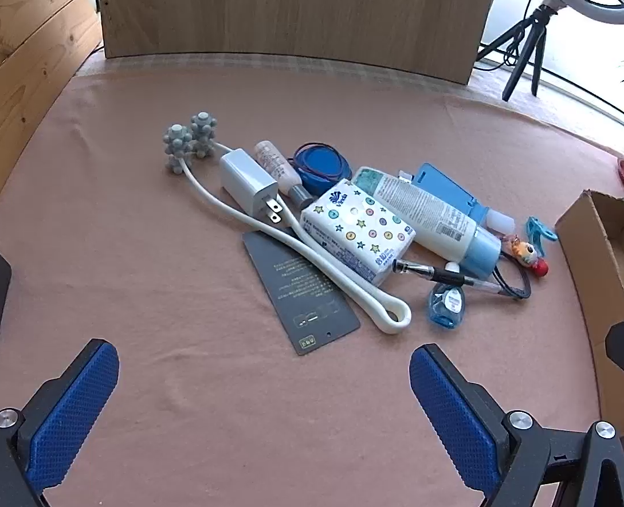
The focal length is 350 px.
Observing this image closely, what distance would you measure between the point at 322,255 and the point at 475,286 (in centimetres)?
12.9

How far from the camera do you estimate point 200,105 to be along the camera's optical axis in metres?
0.330

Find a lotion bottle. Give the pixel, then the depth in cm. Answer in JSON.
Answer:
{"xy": [430, 212], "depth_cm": 28.8}

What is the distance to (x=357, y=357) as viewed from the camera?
0.767 ft

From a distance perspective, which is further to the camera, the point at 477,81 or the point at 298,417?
the point at 477,81

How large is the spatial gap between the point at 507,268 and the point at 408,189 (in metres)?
0.122

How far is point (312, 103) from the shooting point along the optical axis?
0.354 meters

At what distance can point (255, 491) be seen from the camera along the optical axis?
0.562 ft

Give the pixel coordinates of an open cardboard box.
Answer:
(607, 272)

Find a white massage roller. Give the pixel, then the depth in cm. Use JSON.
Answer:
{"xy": [298, 244], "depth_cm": 26.3}

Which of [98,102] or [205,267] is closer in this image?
[205,267]

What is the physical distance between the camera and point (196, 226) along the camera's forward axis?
0.877 ft

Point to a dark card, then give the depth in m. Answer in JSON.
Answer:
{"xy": [301, 293], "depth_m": 0.254}

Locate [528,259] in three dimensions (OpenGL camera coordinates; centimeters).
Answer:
(20.9, -0.8, -29.0)

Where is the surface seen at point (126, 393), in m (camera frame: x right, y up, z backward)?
(-0.113, -0.090, -0.186)

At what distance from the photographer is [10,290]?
19.7 cm

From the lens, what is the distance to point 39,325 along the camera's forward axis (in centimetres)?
19.1

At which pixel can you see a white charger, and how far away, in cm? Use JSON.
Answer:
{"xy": [249, 184], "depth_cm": 26.2}

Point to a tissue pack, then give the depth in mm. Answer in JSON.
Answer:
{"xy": [358, 230], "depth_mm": 263}

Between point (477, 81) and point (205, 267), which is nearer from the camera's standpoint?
point (205, 267)

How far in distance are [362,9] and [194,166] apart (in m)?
0.359

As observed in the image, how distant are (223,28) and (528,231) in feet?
1.421

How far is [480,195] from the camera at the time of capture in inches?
13.04
